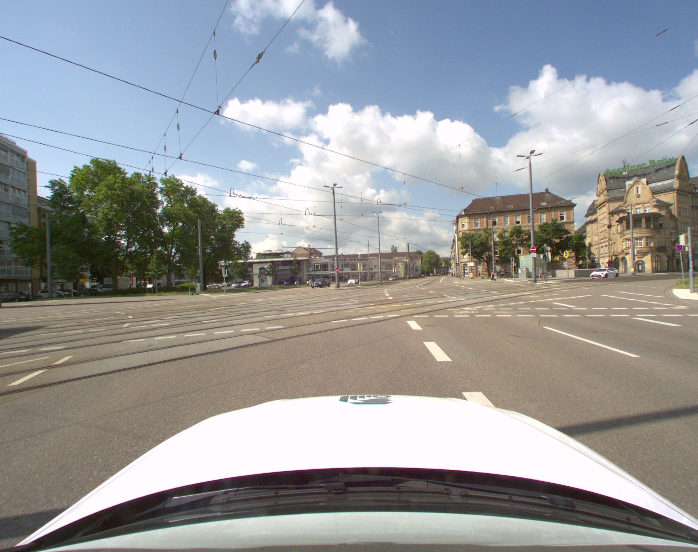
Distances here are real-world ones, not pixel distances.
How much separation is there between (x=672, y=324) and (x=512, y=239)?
60.1m

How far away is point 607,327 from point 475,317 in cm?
342

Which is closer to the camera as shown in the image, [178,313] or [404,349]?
[404,349]

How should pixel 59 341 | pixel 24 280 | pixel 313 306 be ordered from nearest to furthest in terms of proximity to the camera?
pixel 59 341
pixel 313 306
pixel 24 280

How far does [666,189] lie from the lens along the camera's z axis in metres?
71.0

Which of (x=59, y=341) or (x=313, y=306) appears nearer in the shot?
(x=59, y=341)

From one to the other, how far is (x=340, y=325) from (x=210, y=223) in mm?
53212

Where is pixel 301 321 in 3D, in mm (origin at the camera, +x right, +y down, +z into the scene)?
(-1560, 1498, 10537)

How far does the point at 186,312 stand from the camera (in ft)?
52.5

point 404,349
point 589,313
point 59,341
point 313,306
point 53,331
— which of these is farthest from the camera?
point 313,306

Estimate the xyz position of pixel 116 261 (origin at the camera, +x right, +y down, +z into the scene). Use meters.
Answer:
(-39.30, -2.35, 55.19)

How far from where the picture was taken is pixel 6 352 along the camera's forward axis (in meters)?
7.53

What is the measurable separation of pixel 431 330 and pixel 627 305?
31.8 feet

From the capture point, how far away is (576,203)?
224 ft

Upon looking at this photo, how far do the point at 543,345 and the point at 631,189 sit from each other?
89.1 meters

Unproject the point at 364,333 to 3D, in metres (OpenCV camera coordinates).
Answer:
(0.42, 1.44, 8.01)

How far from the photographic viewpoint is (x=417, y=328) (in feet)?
27.8

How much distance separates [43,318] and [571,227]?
84404 millimetres

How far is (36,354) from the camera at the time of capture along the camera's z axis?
7326 millimetres

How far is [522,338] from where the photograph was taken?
6.88m

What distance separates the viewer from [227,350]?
6.75 m

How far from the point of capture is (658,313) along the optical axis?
9.97 m

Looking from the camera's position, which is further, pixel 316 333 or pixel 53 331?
pixel 53 331
